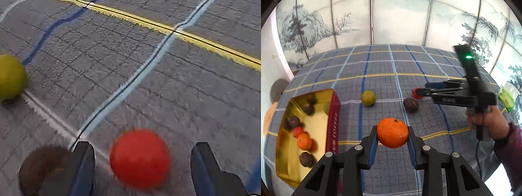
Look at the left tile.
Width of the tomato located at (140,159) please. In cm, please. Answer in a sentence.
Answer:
For the tomato located at (140,159), the width is 3.3 centimetres.
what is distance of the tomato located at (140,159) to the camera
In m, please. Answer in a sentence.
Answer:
From the viewpoint of this photo, the tomato located at (140,159) is 0.128 metres away.
